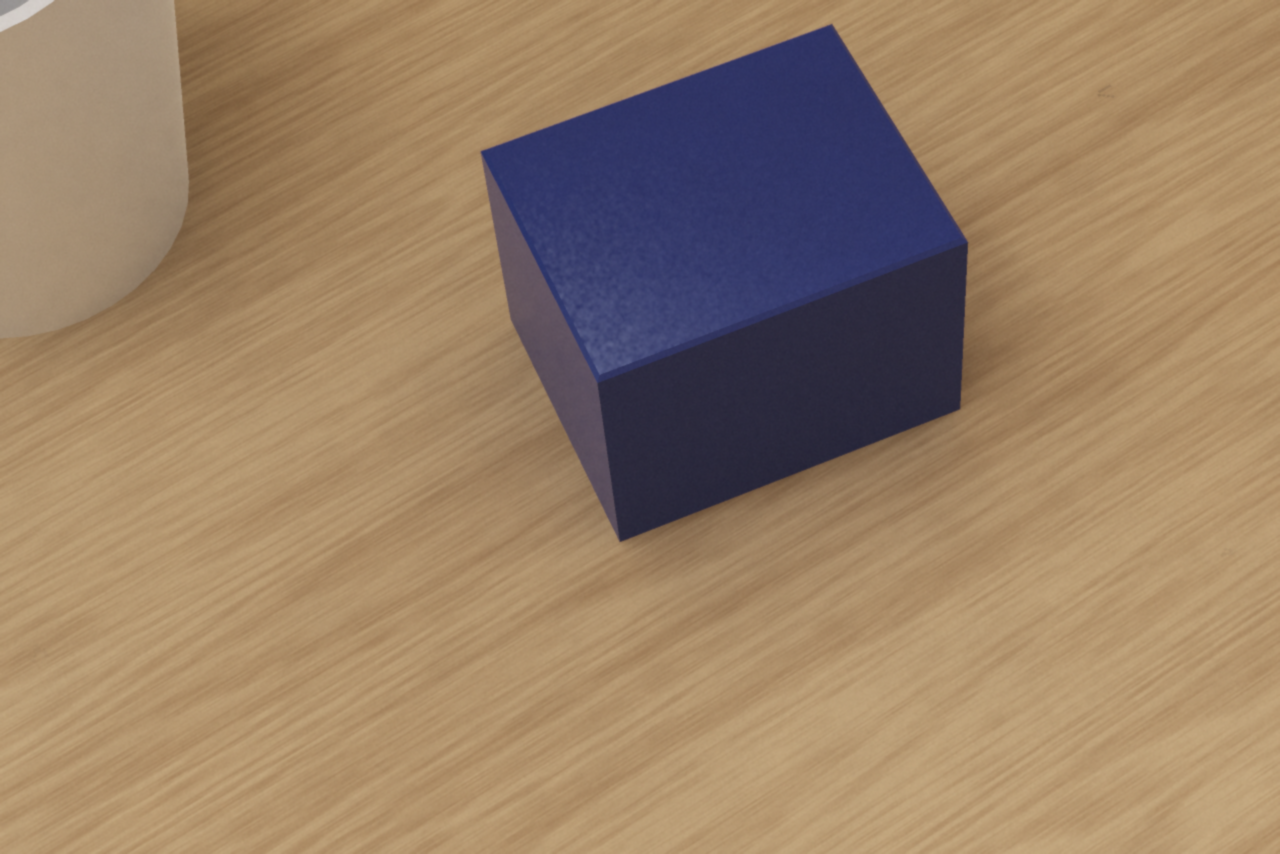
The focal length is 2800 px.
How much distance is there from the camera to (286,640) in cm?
48.5

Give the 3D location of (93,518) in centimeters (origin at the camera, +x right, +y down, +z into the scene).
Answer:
(-9.8, 1.6, 50.2)

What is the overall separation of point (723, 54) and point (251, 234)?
3.92 inches

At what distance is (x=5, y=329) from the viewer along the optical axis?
523 millimetres

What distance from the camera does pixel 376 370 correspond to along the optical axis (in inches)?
20.32

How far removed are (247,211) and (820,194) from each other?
5.03 inches

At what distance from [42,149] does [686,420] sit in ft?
0.391

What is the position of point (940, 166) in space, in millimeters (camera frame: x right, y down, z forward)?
(57, -50, 534)

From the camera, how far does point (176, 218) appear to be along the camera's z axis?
533 millimetres

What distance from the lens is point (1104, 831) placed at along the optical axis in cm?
45.5

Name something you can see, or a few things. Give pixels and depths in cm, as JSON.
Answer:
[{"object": "box", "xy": [730, 278], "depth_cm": 45.9}]

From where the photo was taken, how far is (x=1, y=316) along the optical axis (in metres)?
0.518

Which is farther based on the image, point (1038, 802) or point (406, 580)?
point (406, 580)

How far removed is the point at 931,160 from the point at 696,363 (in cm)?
9.9

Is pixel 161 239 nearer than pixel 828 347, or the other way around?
pixel 828 347

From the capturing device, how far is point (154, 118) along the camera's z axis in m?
0.501

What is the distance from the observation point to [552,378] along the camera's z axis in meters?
0.496
